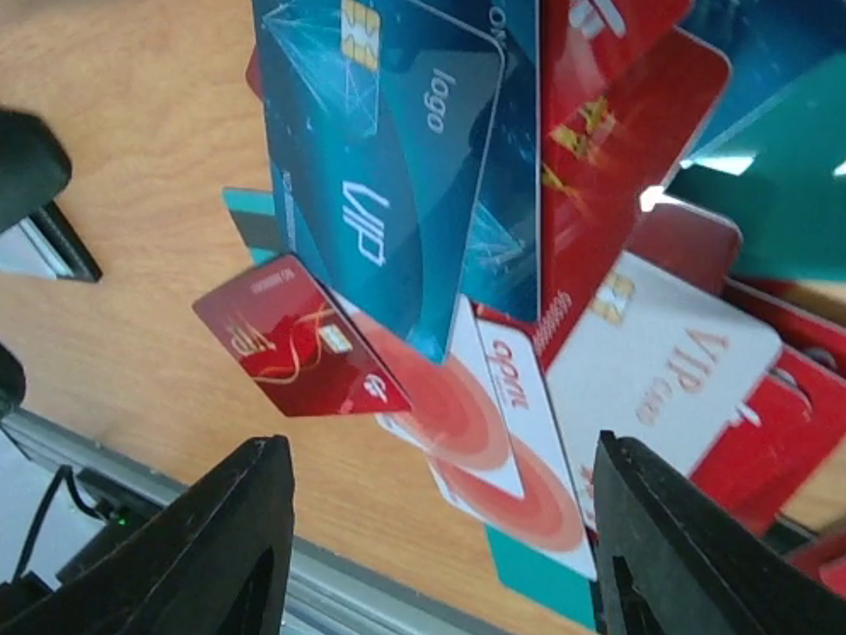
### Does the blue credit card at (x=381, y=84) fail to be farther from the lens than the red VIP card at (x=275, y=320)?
yes

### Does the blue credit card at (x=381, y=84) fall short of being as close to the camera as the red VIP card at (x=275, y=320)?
no

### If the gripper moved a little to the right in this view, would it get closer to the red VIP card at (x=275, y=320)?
no

